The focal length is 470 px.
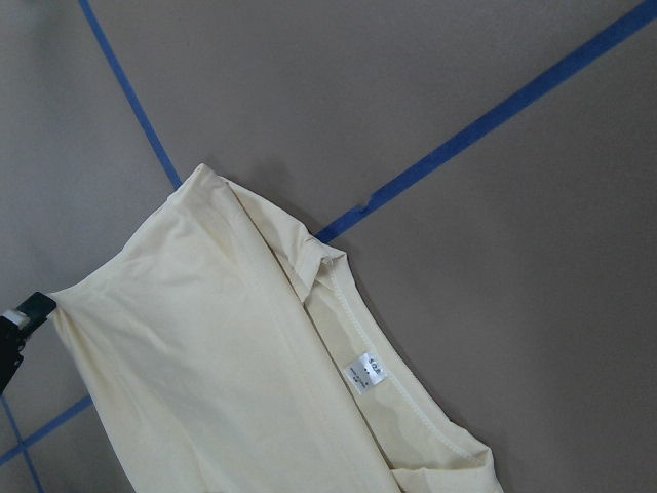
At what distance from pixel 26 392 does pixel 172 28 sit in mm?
432

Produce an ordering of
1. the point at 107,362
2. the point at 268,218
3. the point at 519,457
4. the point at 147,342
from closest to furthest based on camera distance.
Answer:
the point at 519,457 → the point at 268,218 → the point at 147,342 → the point at 107,362

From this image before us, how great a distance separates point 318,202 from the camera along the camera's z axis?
12.71 inches

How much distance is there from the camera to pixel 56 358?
0.49m

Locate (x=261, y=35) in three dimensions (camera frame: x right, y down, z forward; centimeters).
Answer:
(-4.8, -14.7, 33.2)

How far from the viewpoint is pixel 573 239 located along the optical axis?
0.825 ft

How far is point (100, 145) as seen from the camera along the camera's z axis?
1.402 ft

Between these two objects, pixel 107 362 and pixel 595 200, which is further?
pixel 107 362

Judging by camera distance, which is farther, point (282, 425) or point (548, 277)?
point (282, 425)

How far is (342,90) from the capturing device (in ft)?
1.00

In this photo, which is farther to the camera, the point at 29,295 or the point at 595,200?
the point at 29,295

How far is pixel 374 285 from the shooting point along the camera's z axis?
310 millimetres

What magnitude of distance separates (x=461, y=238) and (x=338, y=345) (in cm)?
11.1

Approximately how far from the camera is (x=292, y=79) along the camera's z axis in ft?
1.06

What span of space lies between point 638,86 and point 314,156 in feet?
0.61

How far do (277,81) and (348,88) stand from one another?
0.184 ft

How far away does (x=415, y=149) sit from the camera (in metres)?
0.29

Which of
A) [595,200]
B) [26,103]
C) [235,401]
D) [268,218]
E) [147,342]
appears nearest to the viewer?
[595,200]

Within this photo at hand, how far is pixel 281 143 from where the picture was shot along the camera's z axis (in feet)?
1.09

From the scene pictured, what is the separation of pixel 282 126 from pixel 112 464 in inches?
14.81

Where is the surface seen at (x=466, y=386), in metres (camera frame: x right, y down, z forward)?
(0.083, 0.086, 0.289)

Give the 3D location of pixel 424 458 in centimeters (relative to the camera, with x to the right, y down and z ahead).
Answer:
(6.0, 13.6, 30.3)

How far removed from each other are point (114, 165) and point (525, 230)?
344 millimetres
